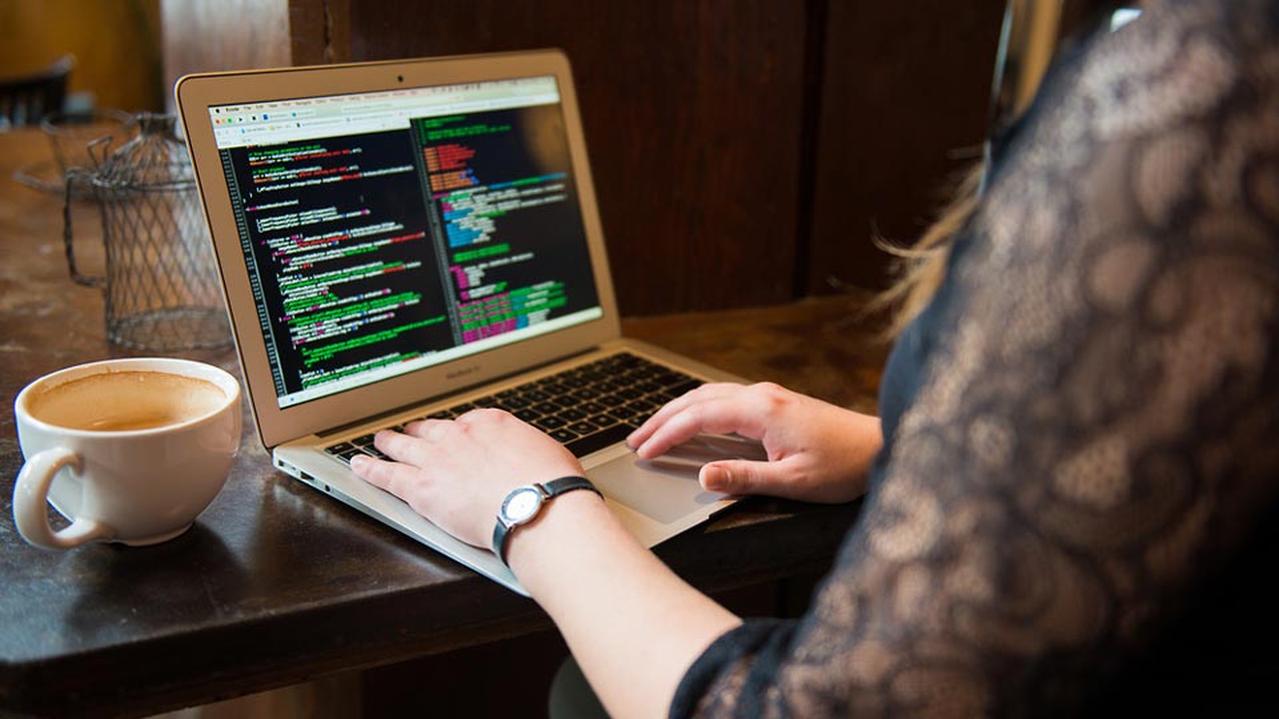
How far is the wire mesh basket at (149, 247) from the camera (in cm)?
120.7
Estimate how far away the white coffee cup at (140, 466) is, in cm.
76.9
